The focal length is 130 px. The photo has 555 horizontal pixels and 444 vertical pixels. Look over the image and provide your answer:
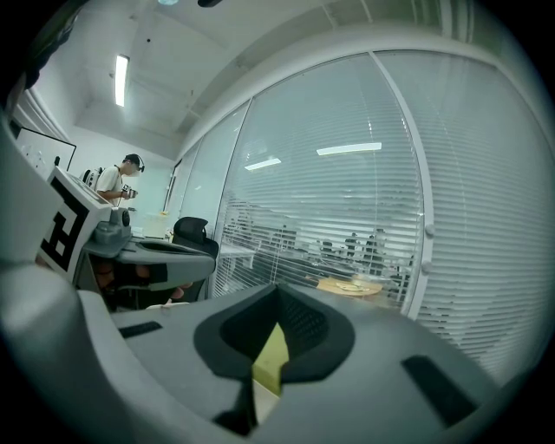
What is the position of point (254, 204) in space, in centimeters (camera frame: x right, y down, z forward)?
(-12.7, -8.8, 70.3)

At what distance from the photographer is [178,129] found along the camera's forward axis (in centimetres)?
259.7

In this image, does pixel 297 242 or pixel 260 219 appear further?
pixel 260 219

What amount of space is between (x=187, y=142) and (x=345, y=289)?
3.529 metres

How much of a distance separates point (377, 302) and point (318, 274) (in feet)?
0.745

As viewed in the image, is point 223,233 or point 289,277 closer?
point 289,277

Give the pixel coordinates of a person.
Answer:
[117,184]

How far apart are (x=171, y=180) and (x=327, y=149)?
12.559 feet

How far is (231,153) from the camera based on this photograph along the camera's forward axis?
0.926 meters

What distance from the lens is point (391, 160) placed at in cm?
34.6

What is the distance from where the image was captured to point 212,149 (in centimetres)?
123.2

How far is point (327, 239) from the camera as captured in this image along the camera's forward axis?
45.8cm

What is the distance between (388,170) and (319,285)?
1.581 feet

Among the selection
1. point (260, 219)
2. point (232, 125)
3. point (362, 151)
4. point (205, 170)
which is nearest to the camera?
point (362, 151)

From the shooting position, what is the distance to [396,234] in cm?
32.1

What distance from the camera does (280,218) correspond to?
59.3 centimetres

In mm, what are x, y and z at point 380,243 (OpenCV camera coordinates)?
(325, 73, 350)

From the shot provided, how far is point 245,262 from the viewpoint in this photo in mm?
689
